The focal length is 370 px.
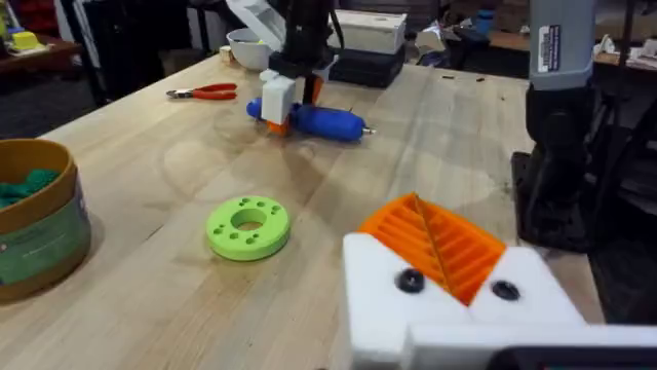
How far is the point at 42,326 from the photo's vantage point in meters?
0.314

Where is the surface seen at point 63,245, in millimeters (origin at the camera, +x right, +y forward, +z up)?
(-237, 337, -51)

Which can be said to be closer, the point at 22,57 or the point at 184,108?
the point at 184,108

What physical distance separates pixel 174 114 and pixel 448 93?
1.769 ft

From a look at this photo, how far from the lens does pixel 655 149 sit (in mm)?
1285

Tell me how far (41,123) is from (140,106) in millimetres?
2522

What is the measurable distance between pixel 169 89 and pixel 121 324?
557mm

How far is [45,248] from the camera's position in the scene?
1.059ft

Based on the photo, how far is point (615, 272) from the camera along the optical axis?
4.733 ft

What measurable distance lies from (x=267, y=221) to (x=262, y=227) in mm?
11

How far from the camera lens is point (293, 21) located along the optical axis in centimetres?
48.0

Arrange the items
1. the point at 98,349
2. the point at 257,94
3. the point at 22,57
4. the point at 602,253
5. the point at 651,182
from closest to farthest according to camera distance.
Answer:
the point at 98,349, the point at 257,94, the point at 22,57, the point at 651,182, the point at 602,253

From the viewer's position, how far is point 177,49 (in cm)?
238.9

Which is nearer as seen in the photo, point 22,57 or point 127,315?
point 127,315

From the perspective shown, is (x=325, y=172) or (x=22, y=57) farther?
(x=22, y=57)

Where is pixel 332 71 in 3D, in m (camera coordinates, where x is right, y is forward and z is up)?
(0.014, 0.807, 0.253)

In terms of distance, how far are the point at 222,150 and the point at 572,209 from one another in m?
0.468

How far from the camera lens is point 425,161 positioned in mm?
549

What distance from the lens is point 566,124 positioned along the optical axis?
38.2 cm

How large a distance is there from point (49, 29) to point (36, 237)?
394.2 cm

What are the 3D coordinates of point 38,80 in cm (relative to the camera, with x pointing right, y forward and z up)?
(-251.4, 327.2, 94.7)

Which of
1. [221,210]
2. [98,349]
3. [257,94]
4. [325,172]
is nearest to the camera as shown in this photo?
[98,349]

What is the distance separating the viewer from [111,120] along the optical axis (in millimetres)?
634
